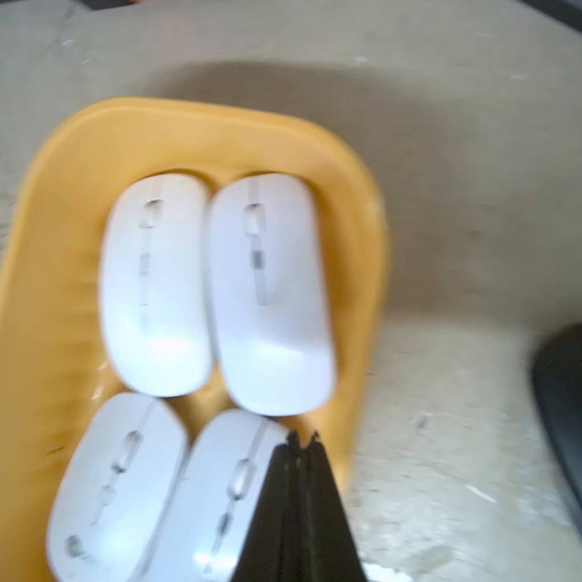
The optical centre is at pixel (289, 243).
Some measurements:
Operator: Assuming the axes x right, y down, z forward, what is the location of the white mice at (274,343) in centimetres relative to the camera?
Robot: (-0.8, 4.3, 17.7)
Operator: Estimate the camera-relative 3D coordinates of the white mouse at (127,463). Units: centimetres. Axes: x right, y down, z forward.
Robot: (-8.0, 10.0, 19.1)
